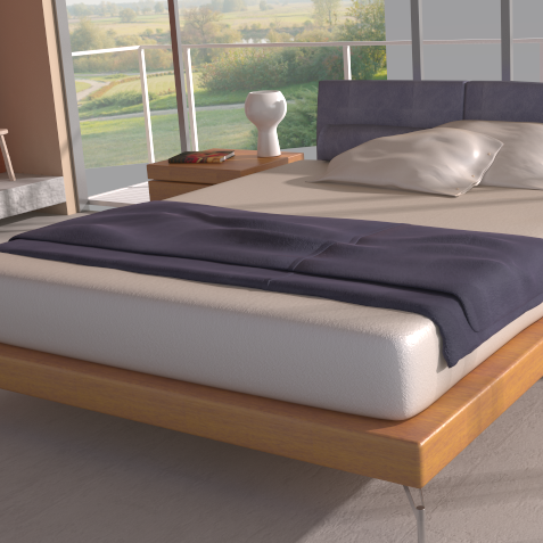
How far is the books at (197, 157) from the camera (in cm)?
539.8
